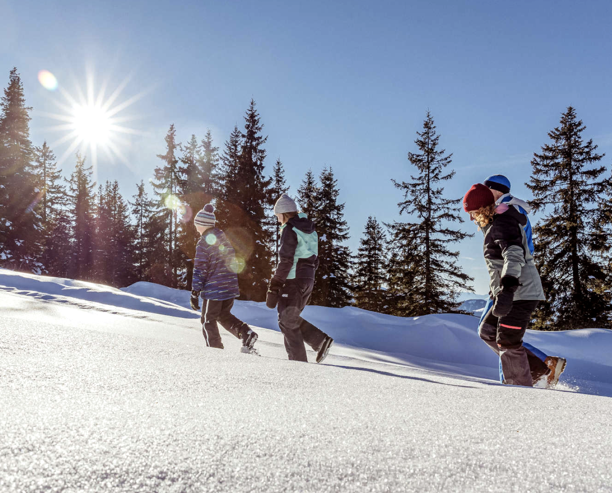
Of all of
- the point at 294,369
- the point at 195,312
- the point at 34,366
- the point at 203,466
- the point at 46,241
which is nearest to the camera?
the point at 203,466

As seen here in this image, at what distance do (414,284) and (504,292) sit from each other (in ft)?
62.5

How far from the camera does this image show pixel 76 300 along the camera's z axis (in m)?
6.70

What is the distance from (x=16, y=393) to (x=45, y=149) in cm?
4766

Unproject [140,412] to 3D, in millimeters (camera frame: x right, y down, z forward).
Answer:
(-487, 487, 1098)

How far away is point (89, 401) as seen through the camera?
1.17 m

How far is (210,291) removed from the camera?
4.18 m

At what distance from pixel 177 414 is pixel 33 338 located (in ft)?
4.88

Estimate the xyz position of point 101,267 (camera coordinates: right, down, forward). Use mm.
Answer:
(-20314, 2063, 37031)

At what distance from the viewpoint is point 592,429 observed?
1293 millimetres

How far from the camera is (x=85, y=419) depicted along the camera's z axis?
0.98 m

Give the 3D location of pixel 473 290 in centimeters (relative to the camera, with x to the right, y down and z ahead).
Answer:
(936, 246, 2094)

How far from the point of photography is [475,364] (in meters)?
6.10

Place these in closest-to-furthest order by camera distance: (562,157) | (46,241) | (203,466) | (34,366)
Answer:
(203,466), (34,366), (562,157), (46,241)

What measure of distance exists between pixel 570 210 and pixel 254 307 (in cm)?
1908

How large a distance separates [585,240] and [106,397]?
23823 mm

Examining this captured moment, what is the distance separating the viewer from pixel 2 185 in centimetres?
2481

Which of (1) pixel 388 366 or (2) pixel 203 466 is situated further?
(1) pixel 388 366

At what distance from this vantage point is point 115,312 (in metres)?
5.84

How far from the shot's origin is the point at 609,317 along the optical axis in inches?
723

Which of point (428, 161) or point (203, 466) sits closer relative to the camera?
point (203, 466)

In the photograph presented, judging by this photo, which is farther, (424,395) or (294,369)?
(294,369)

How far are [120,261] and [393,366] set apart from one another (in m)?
39.2
